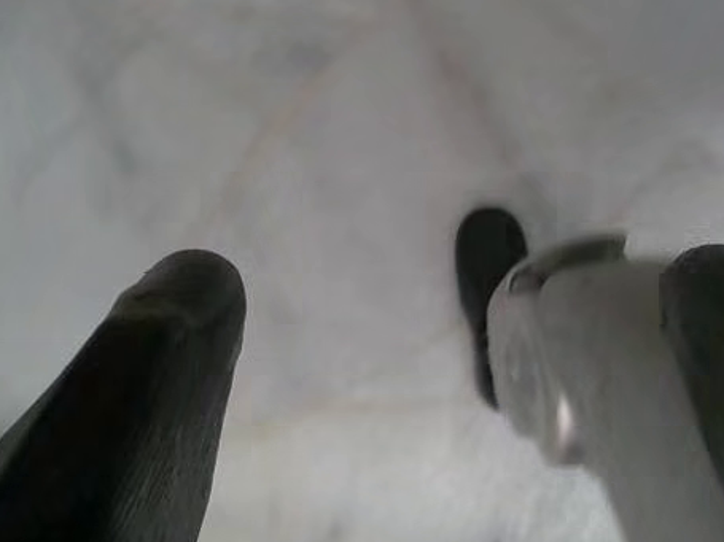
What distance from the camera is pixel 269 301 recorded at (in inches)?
24.19

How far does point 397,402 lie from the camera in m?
0.608

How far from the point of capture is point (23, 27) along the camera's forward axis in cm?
62.4

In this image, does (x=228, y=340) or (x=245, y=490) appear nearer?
(x=228, y=340)

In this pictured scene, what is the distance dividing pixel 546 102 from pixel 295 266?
274 millimetres

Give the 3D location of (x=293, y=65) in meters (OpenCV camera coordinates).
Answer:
(-0.062, -0.188, 0.593)

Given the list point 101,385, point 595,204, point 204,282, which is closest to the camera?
point 101,385

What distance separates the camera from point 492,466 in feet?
1.981

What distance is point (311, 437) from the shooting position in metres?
0.620

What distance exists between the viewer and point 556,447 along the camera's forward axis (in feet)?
0.742

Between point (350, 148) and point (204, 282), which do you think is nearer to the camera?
point (204, 282)

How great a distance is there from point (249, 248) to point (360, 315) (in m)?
0.121

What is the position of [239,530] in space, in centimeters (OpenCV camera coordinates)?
(-11.6, 24.6, 63.5)

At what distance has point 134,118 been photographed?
2.028 feet

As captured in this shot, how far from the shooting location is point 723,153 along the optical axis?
55.7 cm

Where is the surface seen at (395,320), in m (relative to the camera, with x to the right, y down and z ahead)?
(0.031, 0.045, 0.602)

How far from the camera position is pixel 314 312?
2.003 ft

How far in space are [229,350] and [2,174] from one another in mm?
645

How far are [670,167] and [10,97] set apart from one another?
2.033ft

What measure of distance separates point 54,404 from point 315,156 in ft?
1.789

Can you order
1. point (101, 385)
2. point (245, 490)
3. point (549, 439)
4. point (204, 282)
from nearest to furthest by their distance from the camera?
point (101, 385) < point (204, 282) < point (549, 439) < point (245, 490)

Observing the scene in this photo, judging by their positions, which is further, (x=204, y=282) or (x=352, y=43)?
(x=352, y=43)
